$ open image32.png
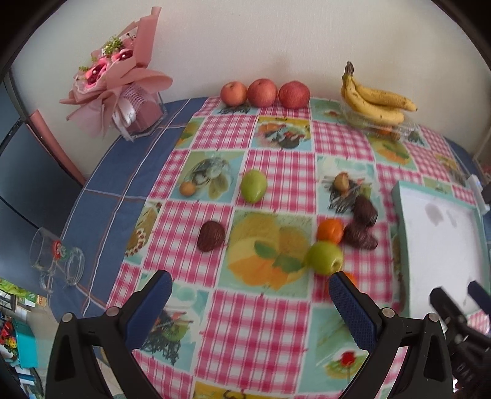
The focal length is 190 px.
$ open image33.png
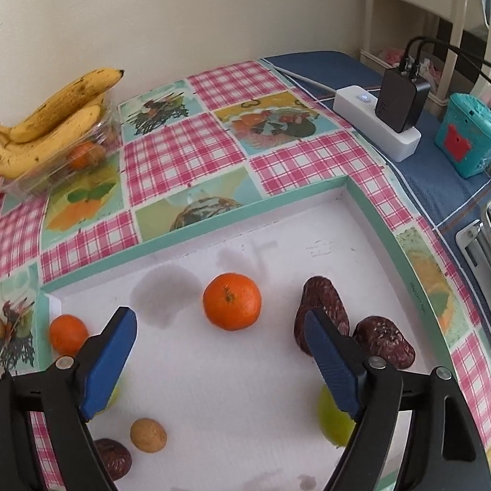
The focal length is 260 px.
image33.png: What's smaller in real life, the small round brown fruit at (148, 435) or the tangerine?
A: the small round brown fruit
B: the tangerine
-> A: the small round brown fruit
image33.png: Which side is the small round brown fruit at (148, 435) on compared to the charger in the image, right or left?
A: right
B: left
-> B: left
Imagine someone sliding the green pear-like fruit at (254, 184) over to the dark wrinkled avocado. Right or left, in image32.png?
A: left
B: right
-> B: right
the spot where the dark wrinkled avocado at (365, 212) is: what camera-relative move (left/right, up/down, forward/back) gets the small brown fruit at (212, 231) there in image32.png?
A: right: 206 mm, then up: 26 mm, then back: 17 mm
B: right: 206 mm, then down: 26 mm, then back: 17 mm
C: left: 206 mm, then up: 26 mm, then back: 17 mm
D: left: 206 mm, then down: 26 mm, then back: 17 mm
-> A: right: 206 mm, then up: 26 mm, then back: 17 mm
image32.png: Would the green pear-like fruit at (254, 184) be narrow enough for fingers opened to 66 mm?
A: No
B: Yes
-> B: Yes
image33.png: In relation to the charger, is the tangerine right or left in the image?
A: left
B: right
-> A: left
